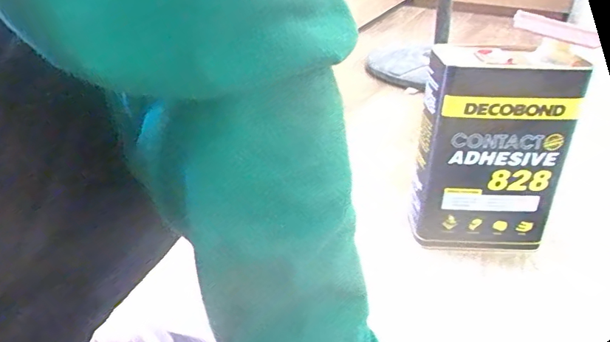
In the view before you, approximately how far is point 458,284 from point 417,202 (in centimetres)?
12.1

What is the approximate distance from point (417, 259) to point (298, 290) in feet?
1.61

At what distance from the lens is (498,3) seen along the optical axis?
2.24m

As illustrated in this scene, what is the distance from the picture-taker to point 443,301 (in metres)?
0.67

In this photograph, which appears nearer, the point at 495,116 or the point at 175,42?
the point at 175,42

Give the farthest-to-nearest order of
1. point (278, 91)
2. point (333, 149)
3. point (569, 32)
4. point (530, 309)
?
point (530, 309)
point (569, 32)
point (333, 149)
point (278, 91)

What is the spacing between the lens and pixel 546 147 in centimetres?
57.5

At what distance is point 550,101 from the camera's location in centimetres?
54.4

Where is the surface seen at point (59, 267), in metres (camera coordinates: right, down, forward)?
(-0.143, 0.056, 0.286)

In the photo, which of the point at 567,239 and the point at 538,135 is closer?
the point at 538,135

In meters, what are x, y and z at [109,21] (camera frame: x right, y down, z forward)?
(-0.060, -0.046, 0.150)

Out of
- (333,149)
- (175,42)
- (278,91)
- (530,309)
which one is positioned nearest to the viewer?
(175,42)

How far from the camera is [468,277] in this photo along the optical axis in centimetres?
63.3

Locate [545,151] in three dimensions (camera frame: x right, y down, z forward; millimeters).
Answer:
(283, -23, 577)

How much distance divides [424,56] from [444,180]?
2.481ft

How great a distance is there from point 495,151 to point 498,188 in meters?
0.05

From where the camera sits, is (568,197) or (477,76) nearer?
(477,76)

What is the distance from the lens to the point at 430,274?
66.2 cm

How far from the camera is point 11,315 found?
28.8 centimetres

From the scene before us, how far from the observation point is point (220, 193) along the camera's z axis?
19.0 centimetres

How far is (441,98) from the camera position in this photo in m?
0.55

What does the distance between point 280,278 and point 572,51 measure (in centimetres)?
50.3

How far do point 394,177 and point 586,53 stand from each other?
0.27 meters
